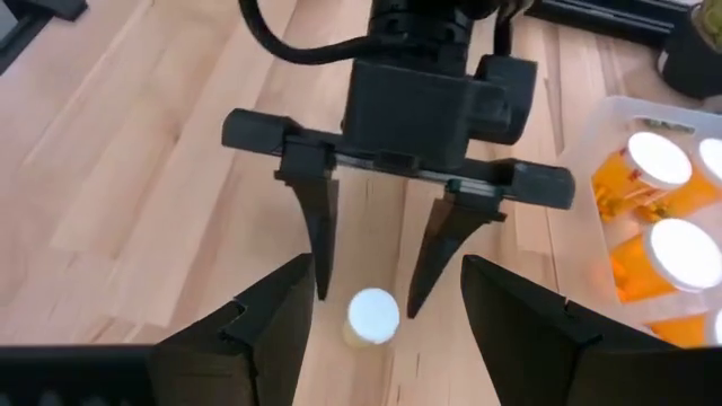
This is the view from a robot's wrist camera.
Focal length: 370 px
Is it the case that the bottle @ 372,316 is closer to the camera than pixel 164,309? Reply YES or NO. YES.
